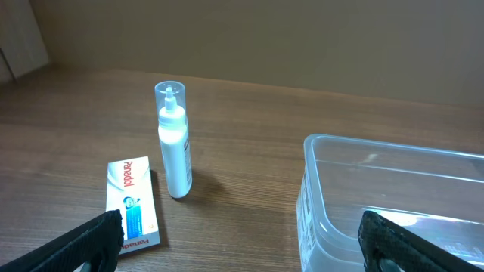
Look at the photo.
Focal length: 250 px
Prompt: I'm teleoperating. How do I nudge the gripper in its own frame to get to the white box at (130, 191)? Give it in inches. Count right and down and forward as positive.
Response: [-5.0, 4.2, 6.0]

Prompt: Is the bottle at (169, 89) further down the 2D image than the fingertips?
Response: No

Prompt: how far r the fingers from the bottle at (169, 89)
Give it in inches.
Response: 7.1

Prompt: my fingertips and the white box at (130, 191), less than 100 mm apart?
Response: No

